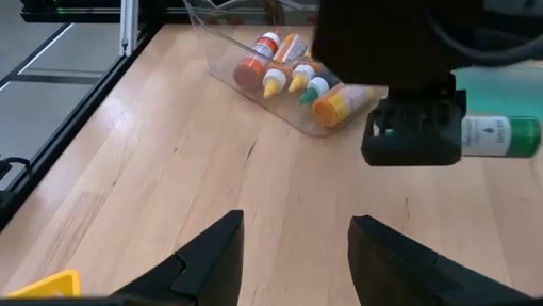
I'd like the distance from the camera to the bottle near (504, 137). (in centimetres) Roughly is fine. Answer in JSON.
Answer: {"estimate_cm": 20}
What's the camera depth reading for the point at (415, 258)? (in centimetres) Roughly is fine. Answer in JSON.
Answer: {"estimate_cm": 7}
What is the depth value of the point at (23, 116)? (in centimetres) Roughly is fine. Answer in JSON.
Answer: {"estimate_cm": 186}
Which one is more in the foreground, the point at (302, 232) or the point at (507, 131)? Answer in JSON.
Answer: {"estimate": "point at (507, 131)"}
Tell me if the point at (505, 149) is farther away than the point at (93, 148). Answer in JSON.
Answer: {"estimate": false}
